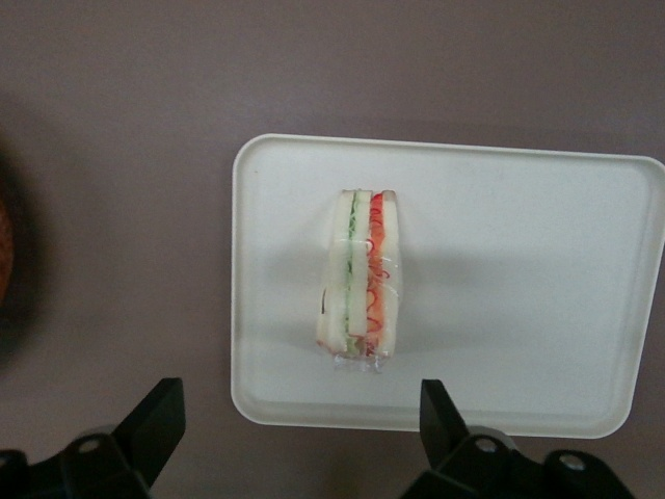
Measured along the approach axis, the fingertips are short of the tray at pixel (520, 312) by 20.1 cm.
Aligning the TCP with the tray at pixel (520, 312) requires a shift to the right.
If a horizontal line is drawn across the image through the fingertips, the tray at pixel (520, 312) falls above it.
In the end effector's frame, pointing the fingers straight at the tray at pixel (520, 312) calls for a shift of 18.2 cm right and 3.4 cm down.
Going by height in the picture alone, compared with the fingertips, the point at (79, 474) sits lower.
